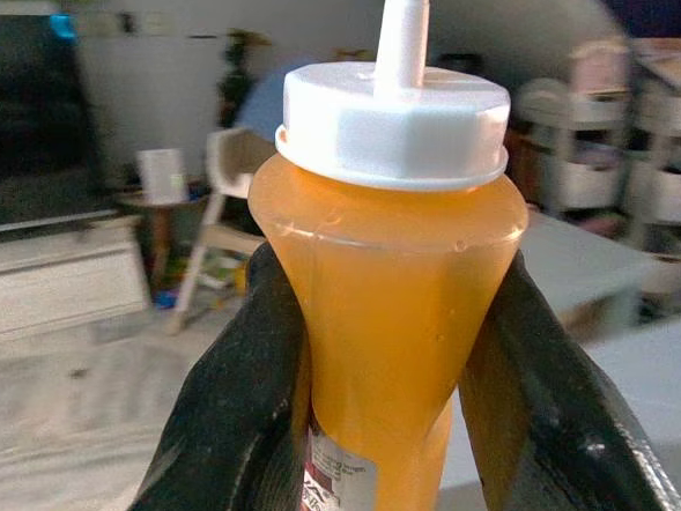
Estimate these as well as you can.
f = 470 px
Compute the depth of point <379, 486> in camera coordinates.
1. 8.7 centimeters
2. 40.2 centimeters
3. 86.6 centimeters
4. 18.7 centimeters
1
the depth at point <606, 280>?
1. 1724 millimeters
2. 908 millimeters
2
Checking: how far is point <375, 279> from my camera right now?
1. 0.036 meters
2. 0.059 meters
2
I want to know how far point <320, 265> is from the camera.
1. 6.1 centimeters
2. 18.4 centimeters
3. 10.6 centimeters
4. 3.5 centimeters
1
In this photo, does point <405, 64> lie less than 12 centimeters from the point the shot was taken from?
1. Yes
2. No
1
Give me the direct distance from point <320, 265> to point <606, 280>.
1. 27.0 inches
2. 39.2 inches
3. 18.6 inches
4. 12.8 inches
2
